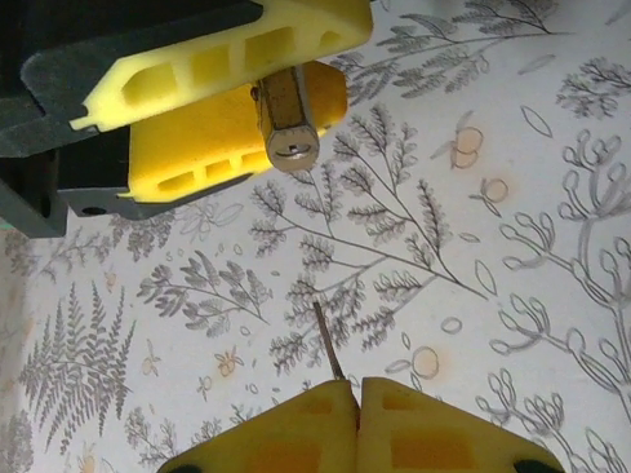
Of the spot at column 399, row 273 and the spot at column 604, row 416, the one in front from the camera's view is the spot at column 604, row 416.
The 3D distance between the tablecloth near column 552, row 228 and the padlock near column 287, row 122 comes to 3.0in.
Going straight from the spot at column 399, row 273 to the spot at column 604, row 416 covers 2.8in.
